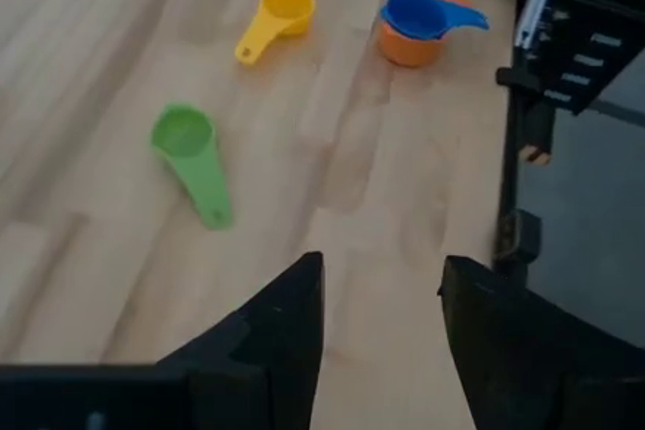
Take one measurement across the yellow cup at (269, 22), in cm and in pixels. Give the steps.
Physical size ≈ 5.7 cm
Edges: (255, 15), (297, 35)
Size in the image = √((297 − 255)² + (35 − 15)²) = 47 px
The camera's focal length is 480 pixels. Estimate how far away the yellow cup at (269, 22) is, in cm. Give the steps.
Distance from the camera = focal length × physical size / size in the image = 480 × 5.7 / 47 = 58.2 cm
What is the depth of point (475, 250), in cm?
51.0
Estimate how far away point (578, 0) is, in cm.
70.8
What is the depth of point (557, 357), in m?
0.062
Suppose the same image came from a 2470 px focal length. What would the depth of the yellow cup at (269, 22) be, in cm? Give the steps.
Distance from the camera = focal length × physical size / size in the image = 2470 × 5.7 / 47 = 299.6 cm
